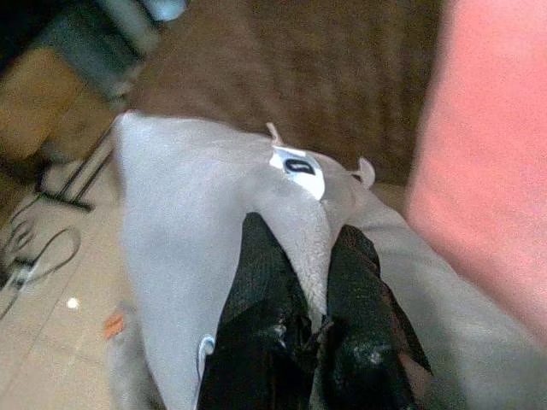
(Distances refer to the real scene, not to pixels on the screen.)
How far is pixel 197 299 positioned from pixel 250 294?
6.2cm

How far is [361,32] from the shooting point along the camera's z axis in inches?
17.08

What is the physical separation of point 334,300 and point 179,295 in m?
0.084

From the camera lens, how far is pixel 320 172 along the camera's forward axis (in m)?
0.086

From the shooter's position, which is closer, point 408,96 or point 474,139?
point 474,139

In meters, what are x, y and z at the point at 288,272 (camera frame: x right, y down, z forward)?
(0.002, 0.013, 0.064)

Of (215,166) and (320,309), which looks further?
(215,166)

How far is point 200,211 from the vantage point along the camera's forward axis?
0.132 metres

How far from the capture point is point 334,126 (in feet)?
1.711

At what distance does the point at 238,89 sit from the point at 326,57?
13.4cm

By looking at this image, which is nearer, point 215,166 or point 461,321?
point 461,321

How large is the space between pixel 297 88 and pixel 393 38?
143mm

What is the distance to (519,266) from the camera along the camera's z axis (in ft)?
0.947

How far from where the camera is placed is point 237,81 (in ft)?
1.669

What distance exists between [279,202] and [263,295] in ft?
0.073

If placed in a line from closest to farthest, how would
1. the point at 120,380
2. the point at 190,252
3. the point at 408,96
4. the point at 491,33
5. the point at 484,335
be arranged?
1. the point at 484,335
2. the point at 190,252
3. the point at 491,33
4. the point at 408,96
5. the point at 120,380

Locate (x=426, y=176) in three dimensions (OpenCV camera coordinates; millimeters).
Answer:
(153, -26, 354)

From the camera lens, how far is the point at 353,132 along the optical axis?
517mm

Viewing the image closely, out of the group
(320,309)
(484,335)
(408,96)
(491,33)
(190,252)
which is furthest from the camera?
(408,96)

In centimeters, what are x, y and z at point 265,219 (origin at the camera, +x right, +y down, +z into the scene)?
(-0.2, 0.4, 7.6)

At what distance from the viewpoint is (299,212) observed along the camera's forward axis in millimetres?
72

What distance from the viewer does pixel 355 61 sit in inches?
17.88

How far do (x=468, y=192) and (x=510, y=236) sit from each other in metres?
0.047
